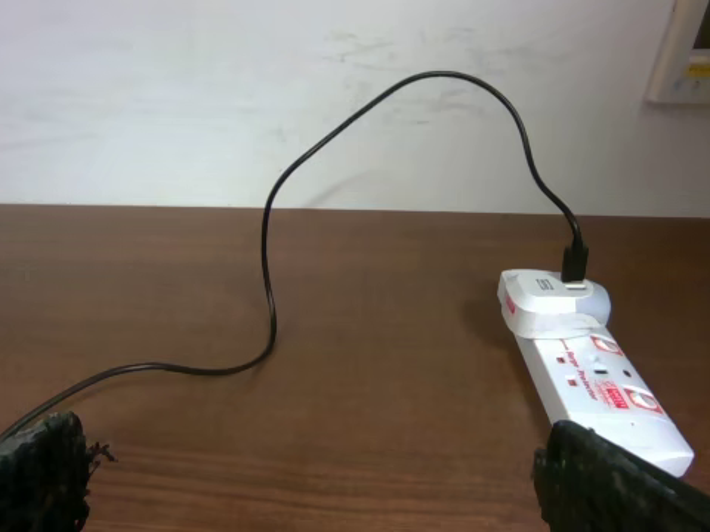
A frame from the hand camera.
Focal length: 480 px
### Between the surface at (648, 215) and the surface at (534, 147), how far is it? Give it in cm.
18.1

### closer to camera: the surface at (317, 432) or the surface at (249, 179)?
surface at (317, 432)

### How far off is the surface at (92, 195) from whoever took this picture? Give it in cm.
61.5

### Depth estimate for the surface at (173, 110), please. Give it in cm.
56.1

### i need the depth for the surface at (299, 113)
Give it in cm.
56.6

### Tell me how far into the scene the surface at (534, 147) sits, measured from the camera. Give it in cm.
59.0

### What's the z-distance of the surface at (648, 215) from the camera? Give it in cm.
63.4

